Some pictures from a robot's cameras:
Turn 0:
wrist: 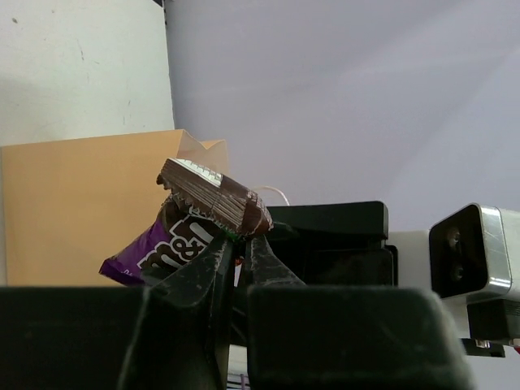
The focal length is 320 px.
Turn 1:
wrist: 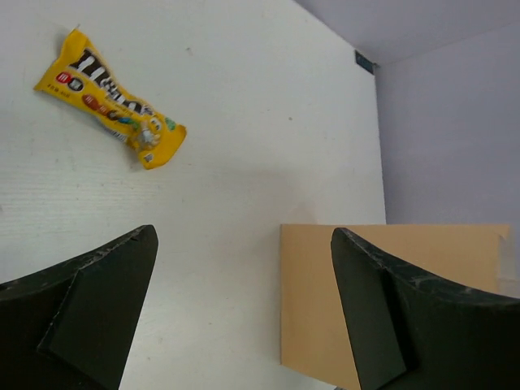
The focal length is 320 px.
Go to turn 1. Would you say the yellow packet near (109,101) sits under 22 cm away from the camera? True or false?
false
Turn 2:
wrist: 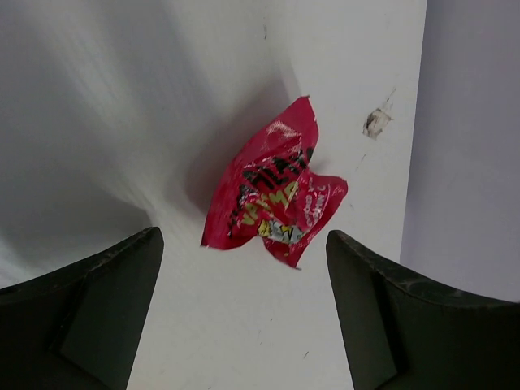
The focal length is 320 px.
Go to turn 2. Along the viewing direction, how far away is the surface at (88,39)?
It's roughly 10.4 cm from the lens.
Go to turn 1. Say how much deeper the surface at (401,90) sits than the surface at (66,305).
Just about 75.0 cm.
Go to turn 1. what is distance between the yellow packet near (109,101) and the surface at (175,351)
Somewhere around 26.2 cm.
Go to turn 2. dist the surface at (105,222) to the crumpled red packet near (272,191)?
About 8.0 cm.
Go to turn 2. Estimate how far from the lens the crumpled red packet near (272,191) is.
Roughly 16.5 cm from the viewpoint.
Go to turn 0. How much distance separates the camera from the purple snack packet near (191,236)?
It's 14.3 cm away.
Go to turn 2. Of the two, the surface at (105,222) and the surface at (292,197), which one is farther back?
The farther one is the surface at (292,197).
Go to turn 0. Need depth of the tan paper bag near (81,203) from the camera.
Depth: 35.5 cm.
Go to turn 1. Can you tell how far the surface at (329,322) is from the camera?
Around 40.6 cm.
